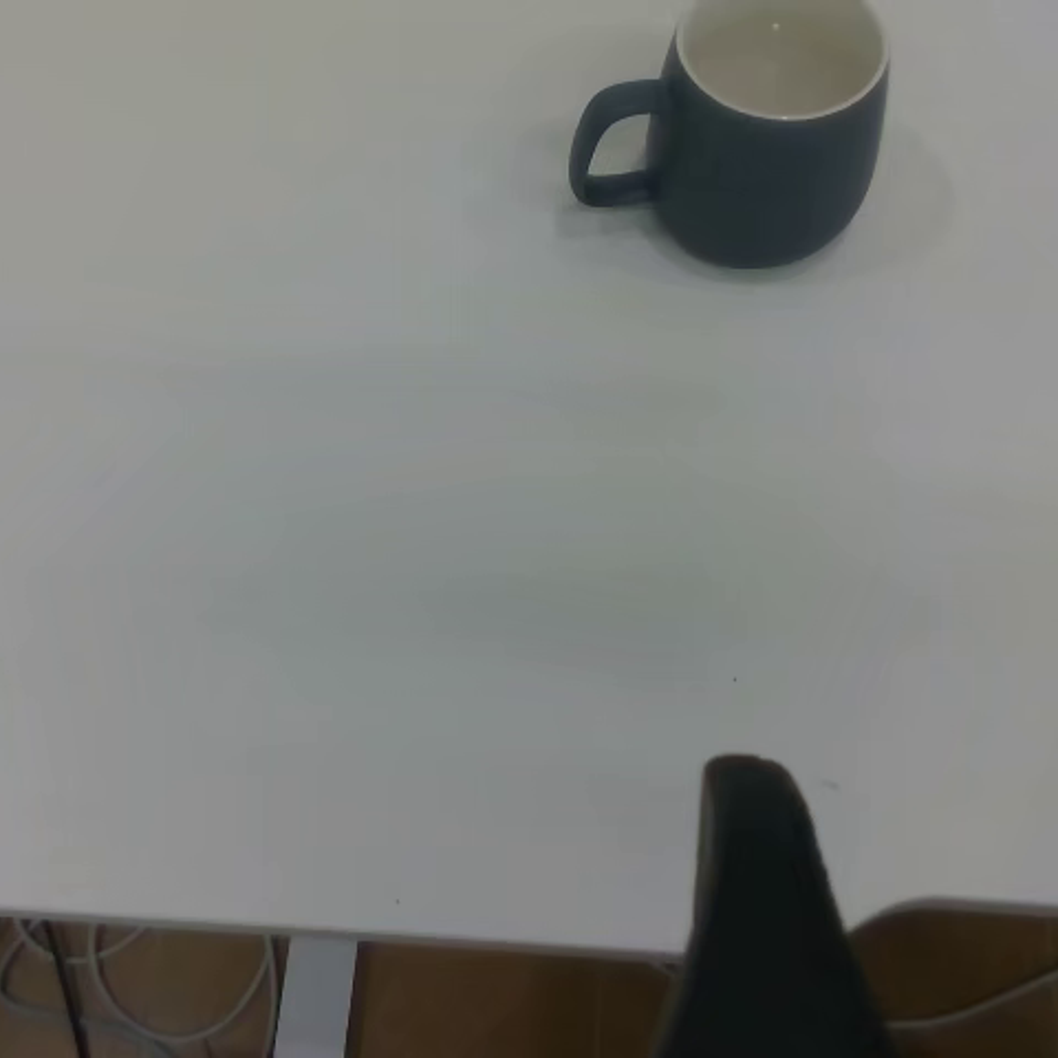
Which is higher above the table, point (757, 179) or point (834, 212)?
It's point (757, 179).
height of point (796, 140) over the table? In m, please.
Its height is 0.078 metres.
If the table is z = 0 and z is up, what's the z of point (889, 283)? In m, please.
It's 0.000 metres up.
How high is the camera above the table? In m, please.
The camera is at 0.467 metres.
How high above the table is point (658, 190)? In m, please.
Its height is 0.024 metres.
